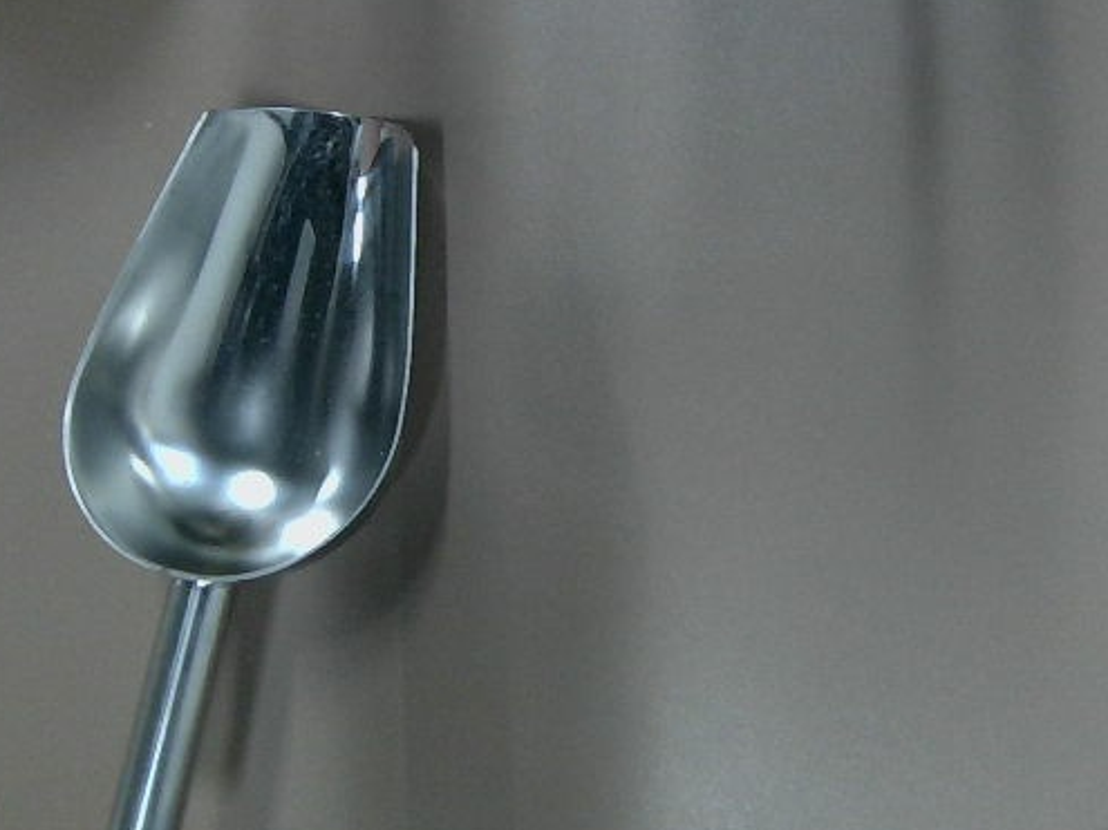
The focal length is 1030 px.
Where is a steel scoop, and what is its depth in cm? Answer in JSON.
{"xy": [247, 381], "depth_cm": 28.6}
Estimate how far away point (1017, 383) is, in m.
0.30
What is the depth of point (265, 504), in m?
0.28
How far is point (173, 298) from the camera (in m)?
0.29
